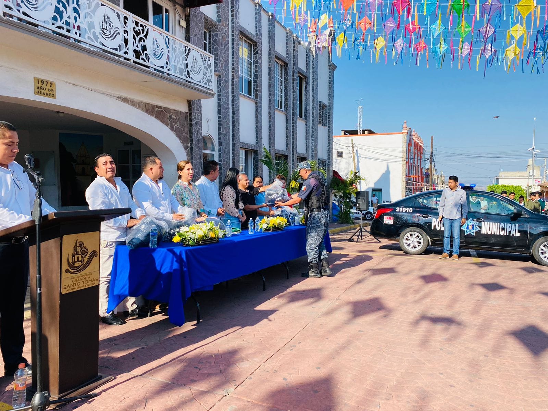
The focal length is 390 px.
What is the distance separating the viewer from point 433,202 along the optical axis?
9961 mm

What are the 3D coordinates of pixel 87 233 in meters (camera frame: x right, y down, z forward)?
(-1.51, 0.22, 3.19)

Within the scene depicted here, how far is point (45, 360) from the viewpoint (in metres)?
3.05

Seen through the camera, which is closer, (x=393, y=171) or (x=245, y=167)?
(x=245, y=167)

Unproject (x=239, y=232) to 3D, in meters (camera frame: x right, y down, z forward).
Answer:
(-0.58, 0.44, 6.55)

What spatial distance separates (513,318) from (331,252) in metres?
4.72

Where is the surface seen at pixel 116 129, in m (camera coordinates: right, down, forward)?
(-4.91, -2.36, 12.27)

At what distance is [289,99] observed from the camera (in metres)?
16.7

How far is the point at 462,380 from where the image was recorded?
138 inches

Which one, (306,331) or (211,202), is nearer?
(306,331)

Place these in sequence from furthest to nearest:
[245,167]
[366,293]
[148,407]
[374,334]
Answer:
[245,167]
[366,293]
[374,334]
[148,407]

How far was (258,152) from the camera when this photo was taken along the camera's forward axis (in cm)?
1430

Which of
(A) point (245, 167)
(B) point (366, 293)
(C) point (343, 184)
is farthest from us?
(C) point (343, 184)

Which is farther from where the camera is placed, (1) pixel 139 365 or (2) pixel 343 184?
(2) pixel 343 184

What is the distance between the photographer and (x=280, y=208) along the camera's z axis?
855 cm

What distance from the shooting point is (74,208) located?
483 inches

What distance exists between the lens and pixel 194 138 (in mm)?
10719

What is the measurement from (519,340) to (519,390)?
4.23ft

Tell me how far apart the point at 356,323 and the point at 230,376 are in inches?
78.9

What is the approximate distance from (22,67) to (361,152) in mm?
40485

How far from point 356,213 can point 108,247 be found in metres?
25.2

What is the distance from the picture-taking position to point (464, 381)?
3.49 metres

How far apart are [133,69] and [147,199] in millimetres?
3934
